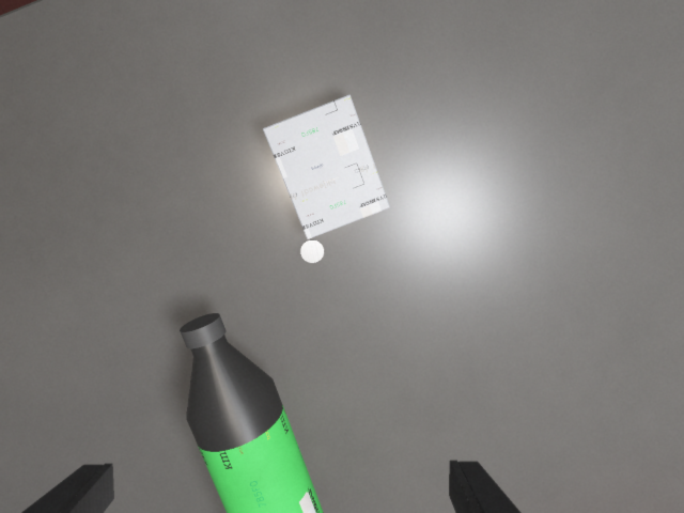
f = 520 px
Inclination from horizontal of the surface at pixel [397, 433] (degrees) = 0
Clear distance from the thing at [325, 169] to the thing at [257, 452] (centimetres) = 8.4
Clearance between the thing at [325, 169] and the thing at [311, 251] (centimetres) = 0.5
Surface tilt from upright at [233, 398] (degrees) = 56
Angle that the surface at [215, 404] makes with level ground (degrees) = 27
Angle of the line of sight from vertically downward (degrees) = 14
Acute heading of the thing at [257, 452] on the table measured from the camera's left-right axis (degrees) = 73
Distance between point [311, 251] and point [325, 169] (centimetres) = 6.8
